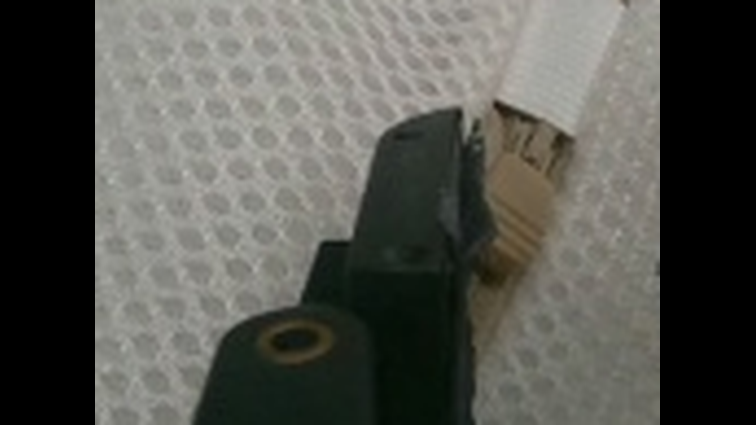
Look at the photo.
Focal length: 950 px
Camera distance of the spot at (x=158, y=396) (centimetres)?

Looks like 9.2 cm.

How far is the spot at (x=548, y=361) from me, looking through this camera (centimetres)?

Approximately 10.0 cm.

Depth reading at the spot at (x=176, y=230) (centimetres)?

9.8 cm from the camera.

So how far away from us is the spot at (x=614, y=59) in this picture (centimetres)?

12.5 cm.

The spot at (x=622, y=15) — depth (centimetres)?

Its depth is about 13.0 cm.

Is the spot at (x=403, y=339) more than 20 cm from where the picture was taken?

No

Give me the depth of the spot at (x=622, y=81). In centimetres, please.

Close to 12.3 cm.

